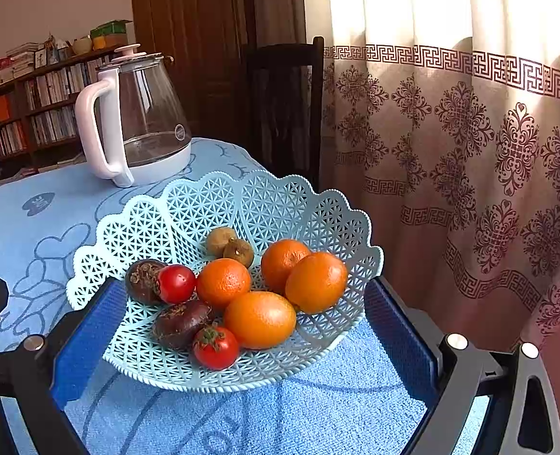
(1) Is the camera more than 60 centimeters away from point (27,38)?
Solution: Yes.
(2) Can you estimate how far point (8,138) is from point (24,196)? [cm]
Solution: ~191 centimeters.
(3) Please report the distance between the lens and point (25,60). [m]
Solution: ~1.14 meters.
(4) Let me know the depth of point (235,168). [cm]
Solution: ~42 centimeters.
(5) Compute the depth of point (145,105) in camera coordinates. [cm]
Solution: ~36 centimeters.
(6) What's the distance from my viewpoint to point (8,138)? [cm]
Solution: ~140 centimeters.
